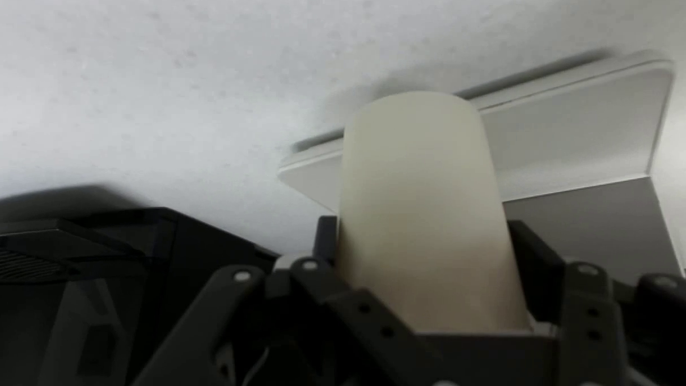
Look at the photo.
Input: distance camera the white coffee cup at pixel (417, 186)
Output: 14.6 cm
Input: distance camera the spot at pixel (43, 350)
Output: 33.1 cm
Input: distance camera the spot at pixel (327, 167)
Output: 21.9 cm
